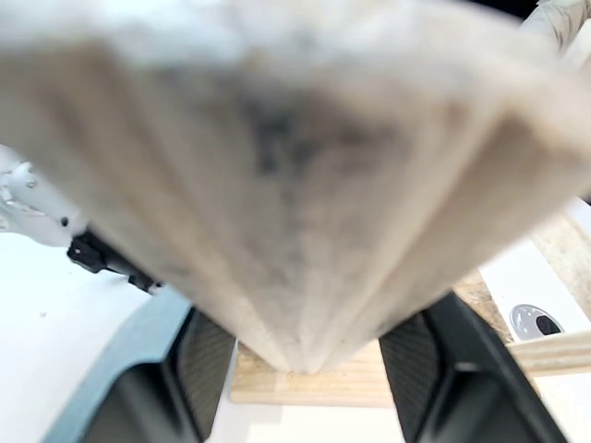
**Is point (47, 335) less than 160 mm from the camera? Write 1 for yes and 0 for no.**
0

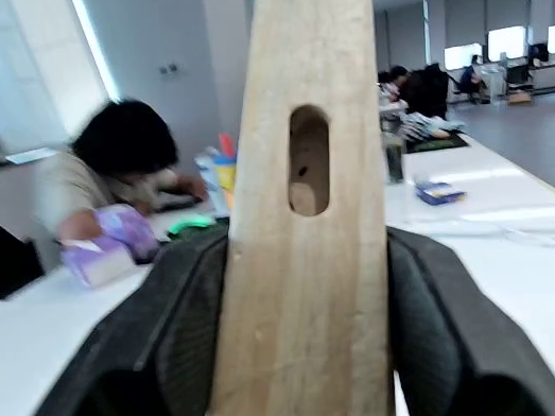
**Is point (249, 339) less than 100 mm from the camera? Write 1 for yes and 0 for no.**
1

